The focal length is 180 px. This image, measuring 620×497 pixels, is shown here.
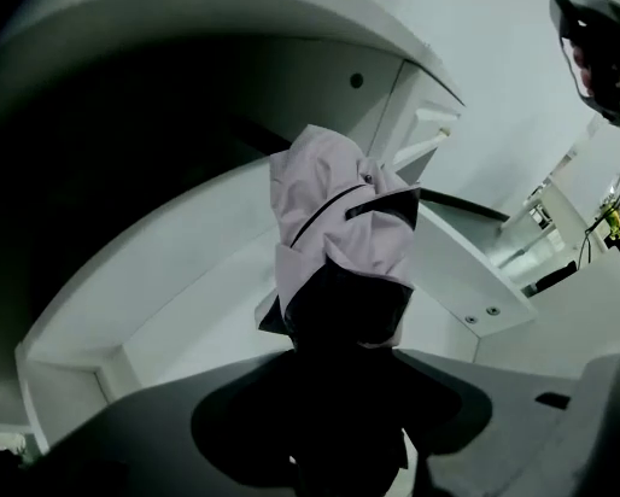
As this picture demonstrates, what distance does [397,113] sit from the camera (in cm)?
14.9

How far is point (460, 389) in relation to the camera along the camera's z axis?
0.140 feet

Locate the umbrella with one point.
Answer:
(337, 217)

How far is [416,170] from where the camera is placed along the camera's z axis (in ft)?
2.08

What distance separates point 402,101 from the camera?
0.14 m

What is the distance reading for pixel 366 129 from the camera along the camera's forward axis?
0.16 meters

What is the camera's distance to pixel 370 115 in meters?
0.15

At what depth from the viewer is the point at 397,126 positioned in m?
0.17
